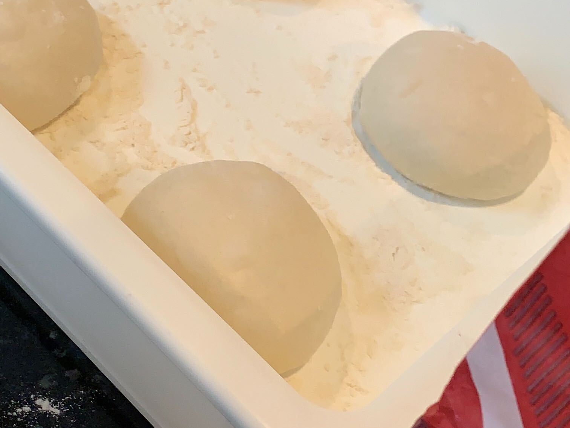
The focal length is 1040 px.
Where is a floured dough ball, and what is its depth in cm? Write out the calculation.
Location: (245, 253)
Opposite edges: (163, 175), (327, 331)
Span in the image = sqrt((327 - 163)^2 + (331 - 175)^2) = 226 px
Physical span: about 10.5 cm
Depth = focal length * physical span / span in the image = 1040 * 10.5 / 226 = 48.3 cm
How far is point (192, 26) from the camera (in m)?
0.60
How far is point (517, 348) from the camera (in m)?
0.55
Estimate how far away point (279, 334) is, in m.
0.47
